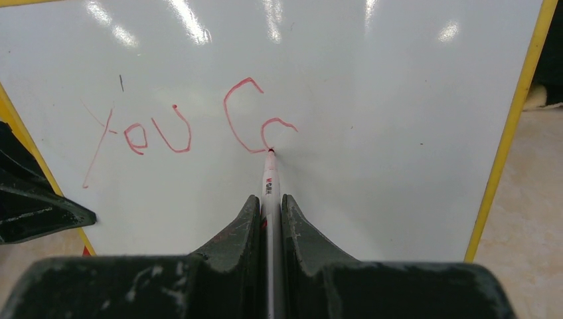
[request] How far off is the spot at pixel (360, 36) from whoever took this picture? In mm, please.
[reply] 157 mm
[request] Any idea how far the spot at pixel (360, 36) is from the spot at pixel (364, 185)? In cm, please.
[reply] 9.8 cm
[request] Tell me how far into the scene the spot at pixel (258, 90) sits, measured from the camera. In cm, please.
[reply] 18.2 cm
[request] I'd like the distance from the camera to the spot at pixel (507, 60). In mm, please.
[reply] 150 mm
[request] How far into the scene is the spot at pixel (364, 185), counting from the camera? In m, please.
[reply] 0.203 m
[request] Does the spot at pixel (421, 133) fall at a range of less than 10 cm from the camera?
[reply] no
